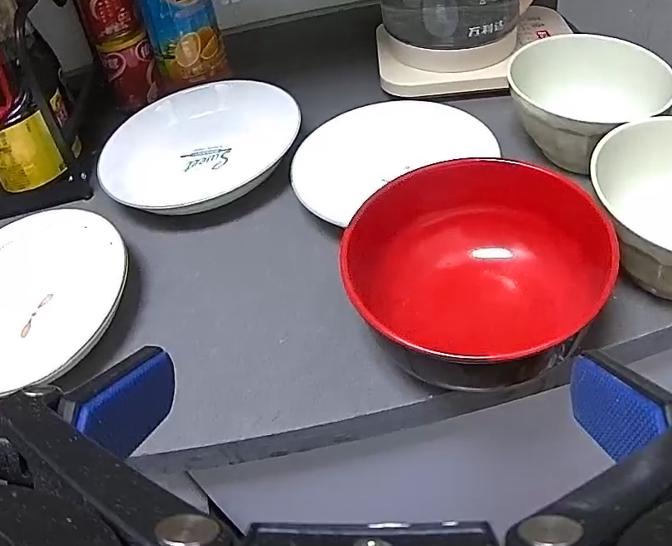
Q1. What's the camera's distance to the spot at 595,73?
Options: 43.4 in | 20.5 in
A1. 20.5 in

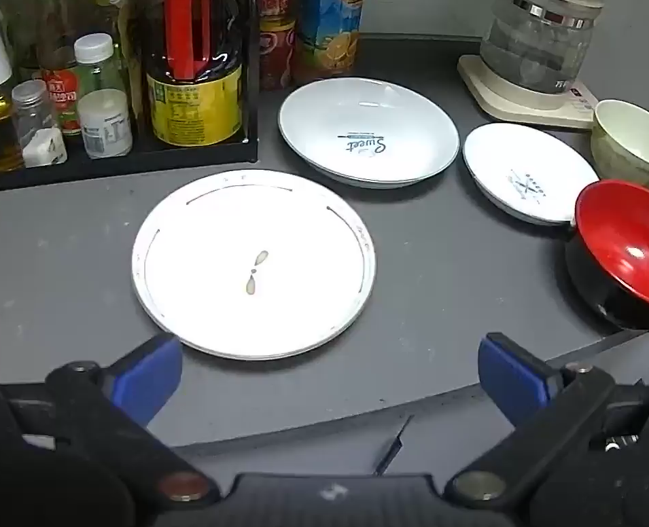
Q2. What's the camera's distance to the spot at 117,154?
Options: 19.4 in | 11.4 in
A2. 19.4 in

